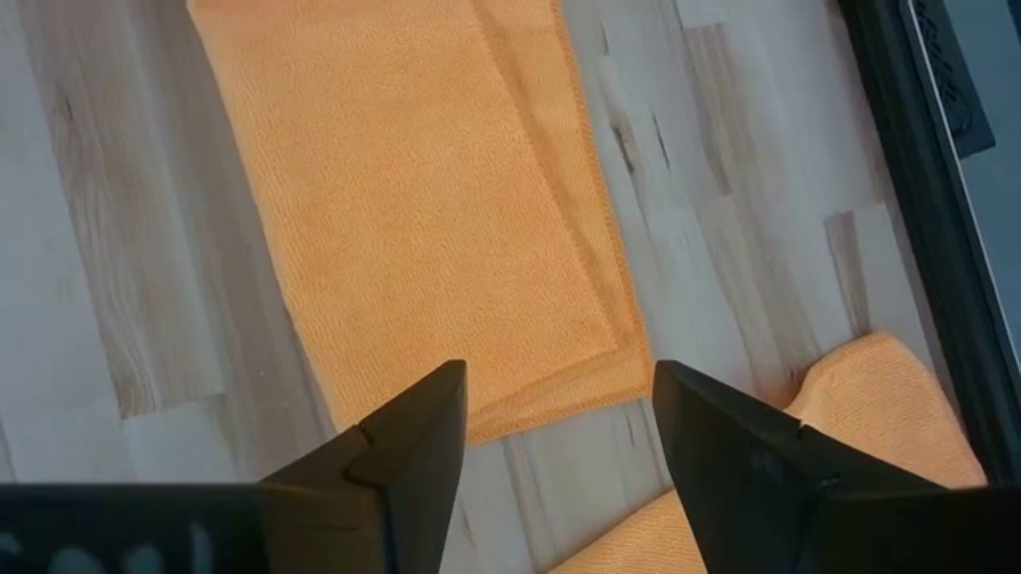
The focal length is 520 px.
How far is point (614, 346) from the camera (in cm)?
25.5
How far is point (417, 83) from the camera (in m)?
0.248
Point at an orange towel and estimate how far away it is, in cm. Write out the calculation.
Pixel: (406, 106)
Endpoints: (266, 239), (591, 153)
Apparent size = √((591 - 266)² + (239 - 153)²) = 336 px
Actual size ≈ 16.0 cm
Depth = focal length · actual size / apparent size = 520 · 16.0 / 336 = 24.8 cm
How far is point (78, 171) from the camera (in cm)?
22.7
